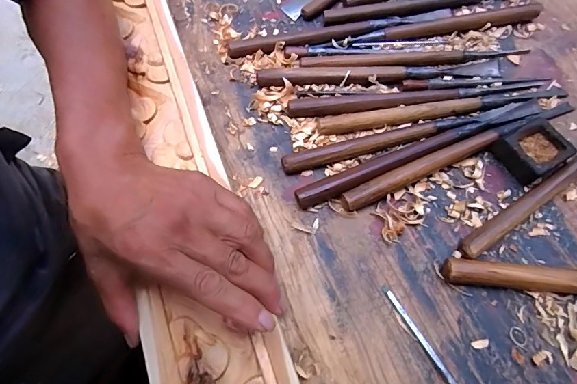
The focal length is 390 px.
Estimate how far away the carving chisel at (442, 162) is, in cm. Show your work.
Opposite edges: (344, 207), (567, 103)
Actual size ≈ 22.8 cm
Apparent size = √((567 − 344)² + (207 − 103)²) = 246 px
Distance = focal length × actual size / apparent size = 390 × 22.8 / 246 = 36.1 cm
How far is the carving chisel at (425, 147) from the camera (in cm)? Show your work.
Opposite edges: (298, 204), (533, 104)
Actual size ≈ 24.0 cm
Apparent size = √((533 − 298)² + (204 − 104)²) = 255 px
Distance = focal length × actual size / apparent size = 390 × 24.0 / 255 = 36.7 cm
